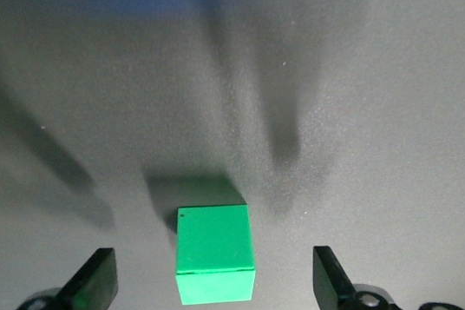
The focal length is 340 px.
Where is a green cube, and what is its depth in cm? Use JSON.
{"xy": [215, 263], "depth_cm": 14.7}
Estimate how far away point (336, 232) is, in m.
0.193
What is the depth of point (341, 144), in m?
0.140
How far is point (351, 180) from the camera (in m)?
0.159
